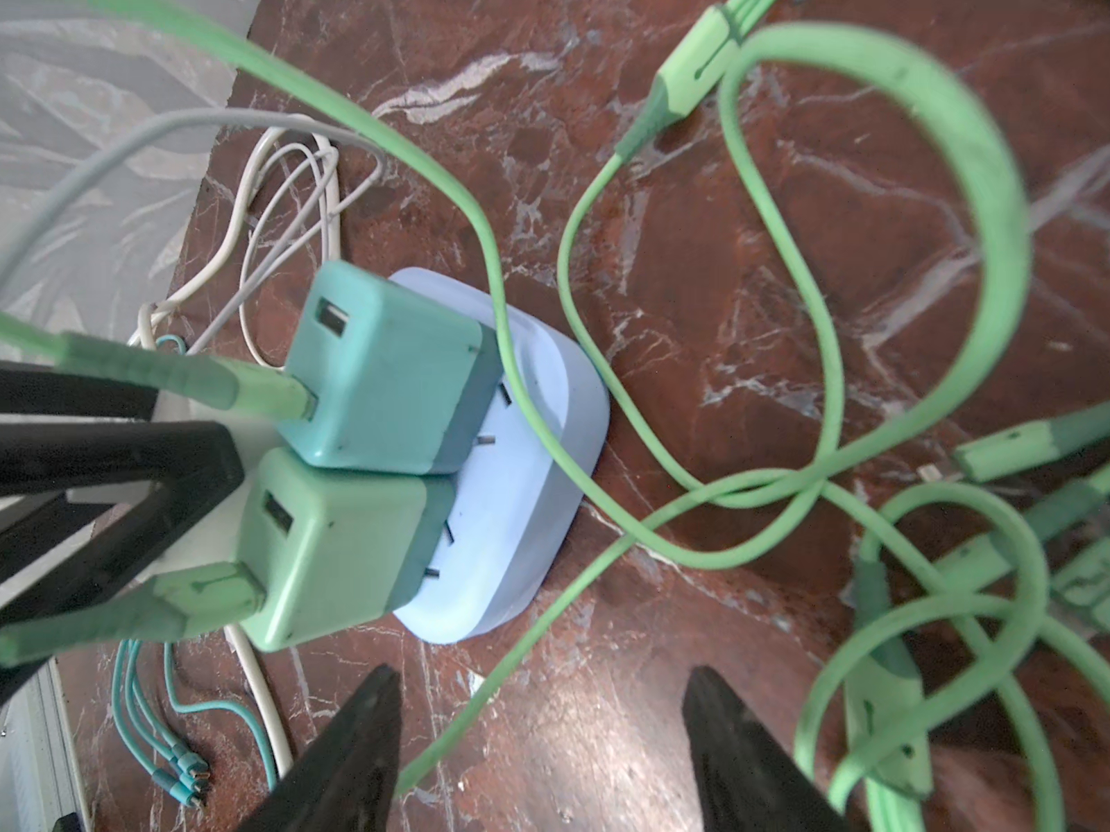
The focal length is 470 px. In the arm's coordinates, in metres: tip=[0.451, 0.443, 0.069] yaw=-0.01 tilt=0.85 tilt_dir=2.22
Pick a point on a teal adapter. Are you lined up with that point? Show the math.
Teal adapter: at (398, 365)
Where the gripper would land if lowered vertically: (633, 628)
Offset right in the picture ~ -0.025 m
Offset up in the picture ~ 0.063 m
Picture right, in the arm's axes = (cos(yaw), sin(yaw)) = (cos(-0.01), sin(-0.01)) = (1.000, -0.010)
Picture up, in the arm's axes = (-sin(yaw), cos(yaw)) = (0.010, 1.000)
Move = offset right * picture right + offset up * picture up = -0.025 * (1.000, -0.010) + 0.063 * (0.010, 1.000) = (-0.024, 0.063) m
New position = tip + move = (0.451, 0.443) + (-0.024, 0.063) = (0.427, 0.506) m
Length of the move = sqrt((-0.024)**2 + 0.063**2) = 0.067 m
Lined up (within 0.02 m)? 0.067 >= 0.02, so no
